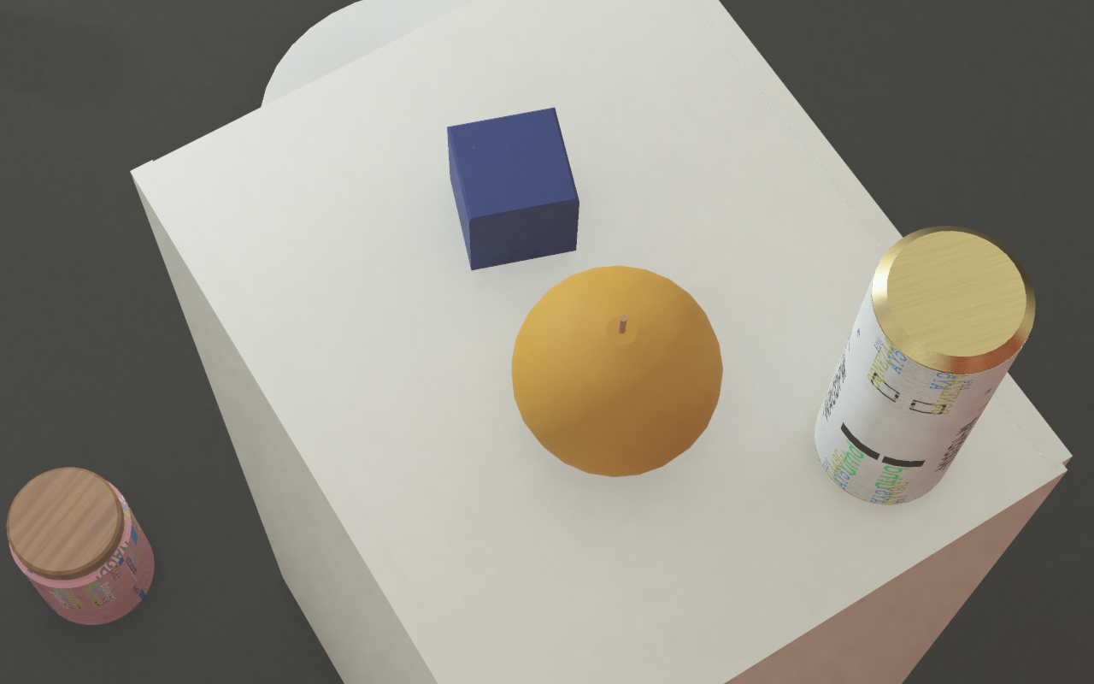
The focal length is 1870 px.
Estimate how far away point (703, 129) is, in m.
0.780
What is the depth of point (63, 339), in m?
1.351
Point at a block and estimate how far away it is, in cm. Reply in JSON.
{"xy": [513, 188], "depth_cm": 71.8}
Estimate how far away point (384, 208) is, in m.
0.762
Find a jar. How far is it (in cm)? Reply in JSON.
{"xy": [80, 545], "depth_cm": 117.2}
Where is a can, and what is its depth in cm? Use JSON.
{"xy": [922, 362], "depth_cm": 59.5}
